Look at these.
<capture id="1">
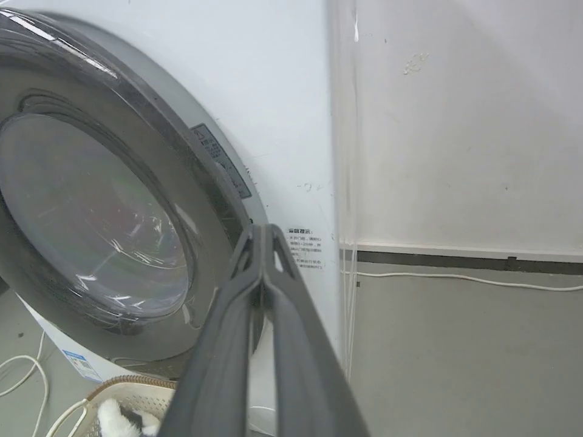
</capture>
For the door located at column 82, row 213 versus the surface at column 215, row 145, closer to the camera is the surface at column 215, row 145.
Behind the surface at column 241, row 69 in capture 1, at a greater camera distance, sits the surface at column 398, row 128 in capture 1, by 51.5 cm.
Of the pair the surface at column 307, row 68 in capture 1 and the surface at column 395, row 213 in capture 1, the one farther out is the surface at column 395, row 213 in capture 1.
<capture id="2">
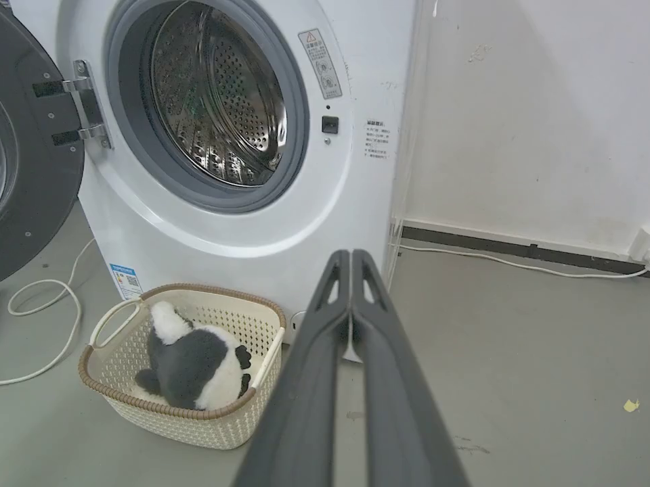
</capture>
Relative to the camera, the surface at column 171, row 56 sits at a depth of 53.6 cm.
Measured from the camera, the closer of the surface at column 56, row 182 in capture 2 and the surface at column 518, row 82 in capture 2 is the surface at column 56, row 182 in capture 2.
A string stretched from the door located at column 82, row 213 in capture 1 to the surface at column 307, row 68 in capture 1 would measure 38.1 cm.
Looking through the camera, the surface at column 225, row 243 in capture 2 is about 61.3 cm away.
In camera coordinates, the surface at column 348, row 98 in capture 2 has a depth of 41.2 cm.
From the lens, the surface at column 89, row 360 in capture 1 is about 56.9 cm away.
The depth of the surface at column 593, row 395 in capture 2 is 61.3 cm.
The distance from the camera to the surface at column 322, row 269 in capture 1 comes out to 28.7 cm.
